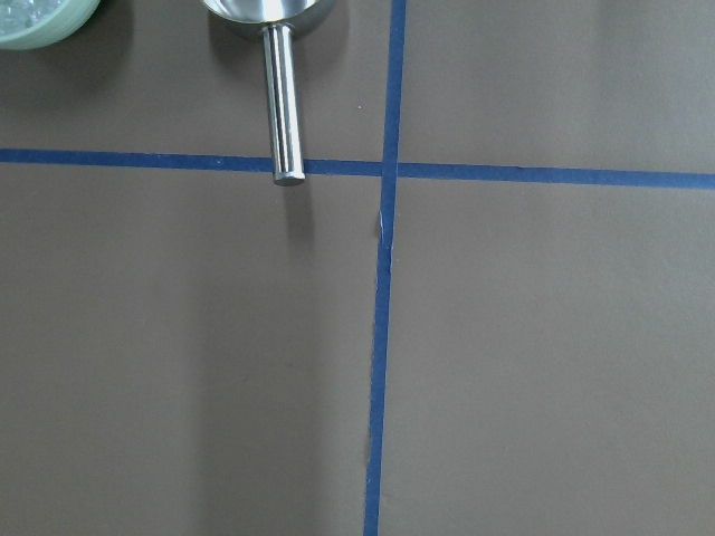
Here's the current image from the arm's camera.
the depth at the spot at pixel 2,279? Use centimetres. No need to be exact.
=> About 37 cm
In this picture, how far from the camera is the spot at pixel 403,505? Use centimetres. No need to be exact.
=> About 36 cm
From this vantage point, how far off is the spot at pixel 268,208? Use centimetres. No need to be exact.
=> About 36 cm
